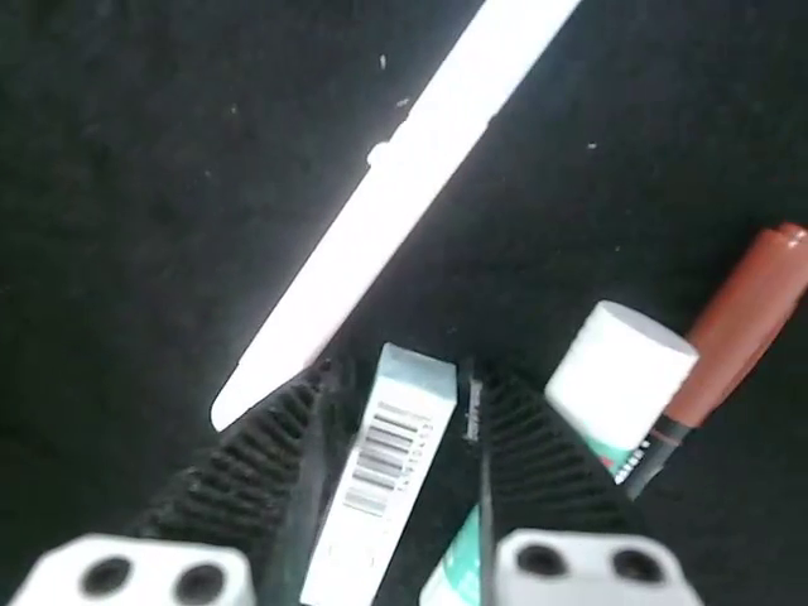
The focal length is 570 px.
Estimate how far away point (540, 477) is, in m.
0.093
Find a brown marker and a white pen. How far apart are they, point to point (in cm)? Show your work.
Brown marker: at (739, 309), depth ≈ 10.5 cm
White pen: at (404, 191), depth ≈ 10.8 cm
Difference in the image plane ≈ 6.6 cm
Depth difference = 10.8 − 10.5 = 0.3 cm
Straight-line distance = √(difference in the image plane² + depth difference²) = √(6.6² + 0.3²) = 6.6 cm
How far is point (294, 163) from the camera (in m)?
0.105
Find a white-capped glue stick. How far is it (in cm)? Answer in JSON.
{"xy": [617, 369], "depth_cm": 10.0}
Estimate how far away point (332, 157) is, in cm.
10.4
